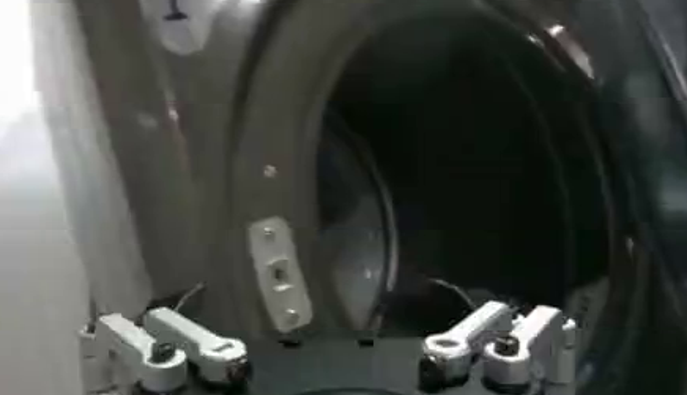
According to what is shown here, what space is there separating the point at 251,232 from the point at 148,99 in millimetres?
128

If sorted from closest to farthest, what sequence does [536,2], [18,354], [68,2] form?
[68,2], [536,2], [18,354]

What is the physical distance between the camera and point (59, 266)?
3.594 feet

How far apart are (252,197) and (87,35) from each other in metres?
0.180

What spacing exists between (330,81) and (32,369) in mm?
973

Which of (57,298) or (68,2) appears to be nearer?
(68,2)

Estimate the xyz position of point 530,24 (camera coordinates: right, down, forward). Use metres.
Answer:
(0.199, -0.186, 0.566)

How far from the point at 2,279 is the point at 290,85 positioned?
93.3cm

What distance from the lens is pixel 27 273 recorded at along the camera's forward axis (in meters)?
1.055

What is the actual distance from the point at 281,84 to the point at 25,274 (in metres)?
0.922

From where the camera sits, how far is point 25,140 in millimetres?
1084

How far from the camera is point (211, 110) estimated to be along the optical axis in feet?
1.276

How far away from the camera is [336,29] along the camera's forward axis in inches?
17.94

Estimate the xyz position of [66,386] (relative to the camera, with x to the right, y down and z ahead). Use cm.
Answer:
(-58.6, 40.0, 106.8)

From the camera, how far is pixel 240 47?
40.1 centimetres

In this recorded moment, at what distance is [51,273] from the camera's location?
3.549ft

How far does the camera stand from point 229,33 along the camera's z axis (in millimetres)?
396

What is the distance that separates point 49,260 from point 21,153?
24.4 centimetres

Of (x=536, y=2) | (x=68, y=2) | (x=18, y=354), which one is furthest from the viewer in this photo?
(x=18, y=354)

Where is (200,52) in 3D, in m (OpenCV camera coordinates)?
(-0.110, -0.111, 0.385)

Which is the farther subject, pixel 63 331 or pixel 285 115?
pixel 63 331

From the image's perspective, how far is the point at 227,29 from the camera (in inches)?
15.58

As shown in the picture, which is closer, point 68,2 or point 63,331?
point 68,2
